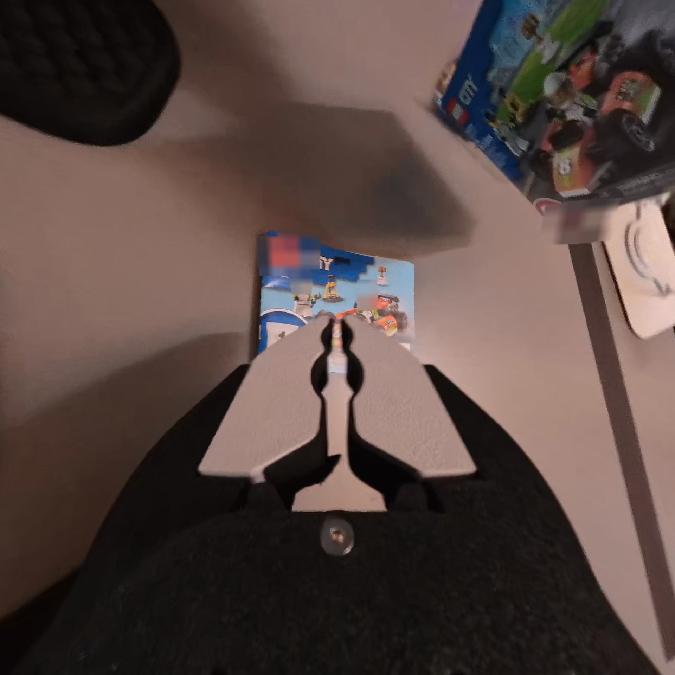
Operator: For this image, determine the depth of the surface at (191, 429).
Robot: About 0.073 m.
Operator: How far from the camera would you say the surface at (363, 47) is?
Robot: About 0.285 m.
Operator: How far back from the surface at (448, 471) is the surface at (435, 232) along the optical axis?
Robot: About 0.223 m.
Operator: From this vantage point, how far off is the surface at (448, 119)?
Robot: About 0.313 m.
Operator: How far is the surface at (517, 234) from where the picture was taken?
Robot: About 0.329 m.
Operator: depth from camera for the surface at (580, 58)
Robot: About 0.131 m.
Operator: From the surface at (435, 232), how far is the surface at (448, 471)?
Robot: About 0.272 m.
